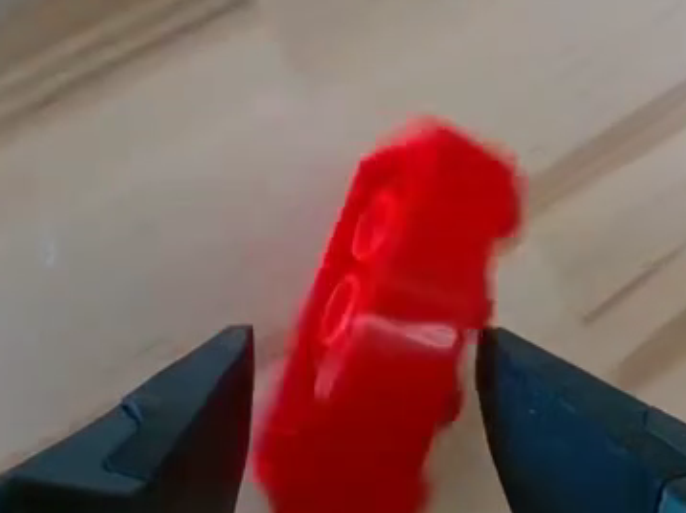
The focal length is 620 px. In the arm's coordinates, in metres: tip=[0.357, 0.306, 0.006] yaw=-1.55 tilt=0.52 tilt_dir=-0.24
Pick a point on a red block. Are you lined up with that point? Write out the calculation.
Red block: pixel (397, 311)
Spot straight below the gripper: (376, 359)
Gap right in the image ≈ 0.000 m
Gap up in the image ≈ 0.008 m
Image right, in the arm's axes = (cos(yaw), sin(yaw)) = (cos(-1.55), sin(-1.55)) = (0.021, -1.000)
Image up, in the arm's axes = (-sin(yaw), cos(yaw)) = (1.000, 0.021)
Move = gap right × image right + gap up × image up = 0.000 × (0.021, -1.000) + 0.008 × (1.000, 0.021) = (0.008, 0.000) m
Target = tip + move = (0.357, 0.306) + (0.008, 0.000) = (0.365, 0.306) m
Distance to move = √(0.008² + 0.000²) = 0.008 m
Lined up (within 0.02 m)? 0.008 < 0.02, so yes
